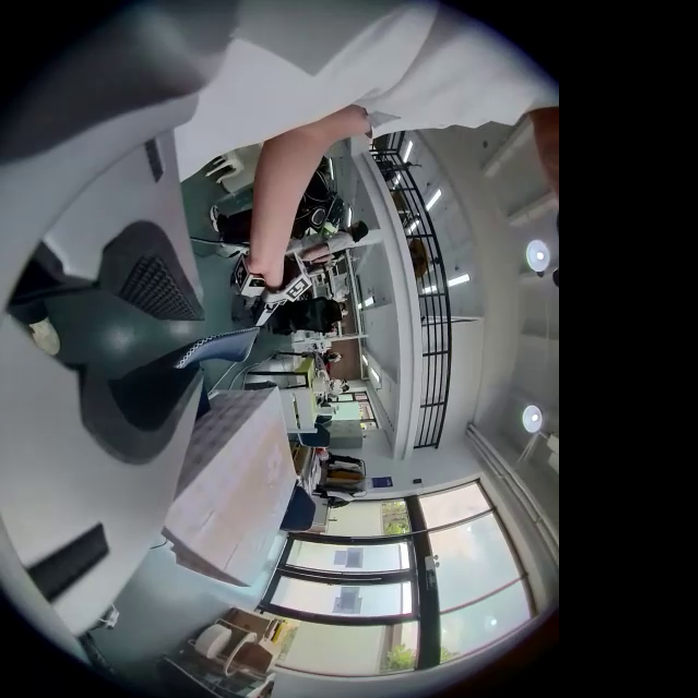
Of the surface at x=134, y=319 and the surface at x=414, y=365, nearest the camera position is the surface at x=134, y=319.
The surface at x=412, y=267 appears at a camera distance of 256.0 cm.
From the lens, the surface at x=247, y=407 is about 64.0 cm away.
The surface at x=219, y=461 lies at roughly 38.6 cm from the camera.
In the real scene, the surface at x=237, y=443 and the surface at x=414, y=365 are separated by 373.5 cm, point to point.
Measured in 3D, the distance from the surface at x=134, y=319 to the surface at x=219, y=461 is 95.7 cm.
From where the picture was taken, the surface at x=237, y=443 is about 47.0 cm away.
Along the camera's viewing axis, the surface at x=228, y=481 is 39.7 cm out.
